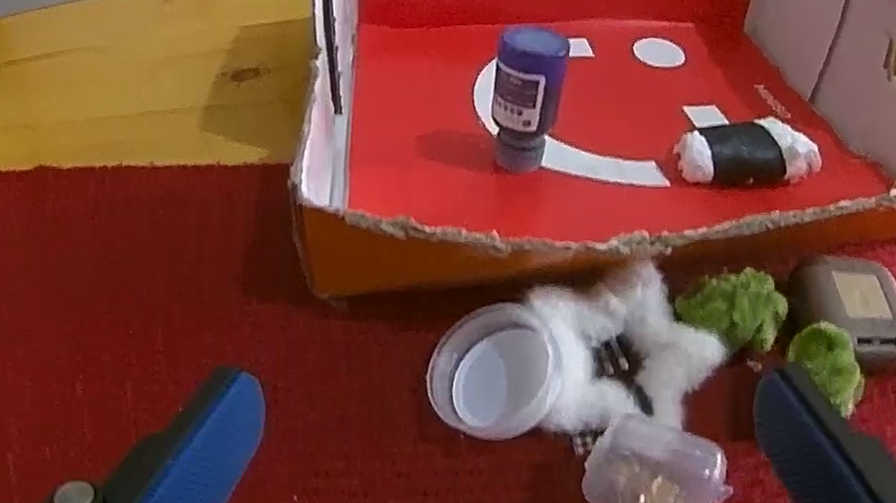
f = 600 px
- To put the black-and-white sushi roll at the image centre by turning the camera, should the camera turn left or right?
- right
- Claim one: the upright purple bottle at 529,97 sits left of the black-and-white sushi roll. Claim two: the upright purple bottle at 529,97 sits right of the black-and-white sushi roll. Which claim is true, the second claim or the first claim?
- the first claim
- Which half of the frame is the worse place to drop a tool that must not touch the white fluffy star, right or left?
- right
